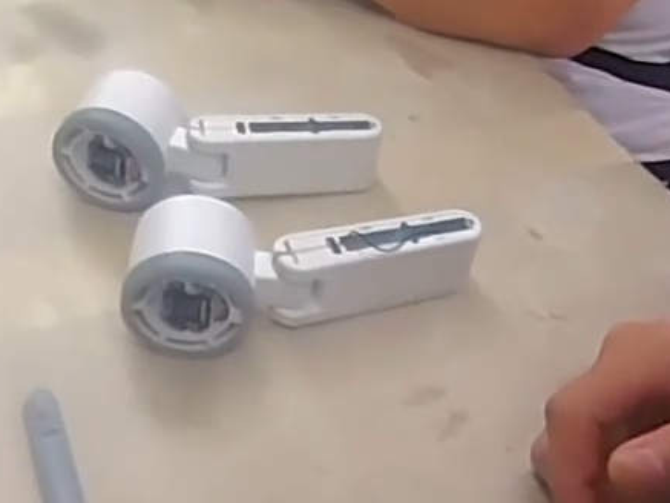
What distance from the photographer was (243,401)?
16.09 inches

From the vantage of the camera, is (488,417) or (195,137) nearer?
(488,417)

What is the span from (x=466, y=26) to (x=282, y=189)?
0.205m

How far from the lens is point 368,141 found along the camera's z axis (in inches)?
19.73

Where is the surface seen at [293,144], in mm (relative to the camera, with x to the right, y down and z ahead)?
(-21, -55, 489)

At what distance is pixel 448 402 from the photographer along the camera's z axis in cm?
41.7

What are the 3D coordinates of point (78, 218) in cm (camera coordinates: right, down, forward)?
(-13.4, -1.7, 49.4)

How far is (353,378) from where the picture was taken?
421mm

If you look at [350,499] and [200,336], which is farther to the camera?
[200,336]

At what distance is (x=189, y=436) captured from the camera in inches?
15.47

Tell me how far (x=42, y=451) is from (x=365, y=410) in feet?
0.445

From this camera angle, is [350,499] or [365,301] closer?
[350,499]

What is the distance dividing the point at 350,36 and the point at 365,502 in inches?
13.99

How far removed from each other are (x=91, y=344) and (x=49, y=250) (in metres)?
0.073

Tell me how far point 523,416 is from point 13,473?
21.4 cm

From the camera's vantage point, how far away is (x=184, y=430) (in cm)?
39.5

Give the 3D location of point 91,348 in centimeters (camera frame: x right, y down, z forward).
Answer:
(-10.8, 4.3, 42.0)

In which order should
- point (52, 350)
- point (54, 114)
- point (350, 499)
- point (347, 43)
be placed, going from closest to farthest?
point (350, 499), point (52, 350), point (54, 114), point (347, 43)

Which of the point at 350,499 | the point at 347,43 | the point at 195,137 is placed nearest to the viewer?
the point at 350,499

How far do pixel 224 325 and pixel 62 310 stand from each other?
0.078 metres

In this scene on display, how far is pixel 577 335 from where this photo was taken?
45.0 cm

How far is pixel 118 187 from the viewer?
49.6cm

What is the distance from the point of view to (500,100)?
593 mm
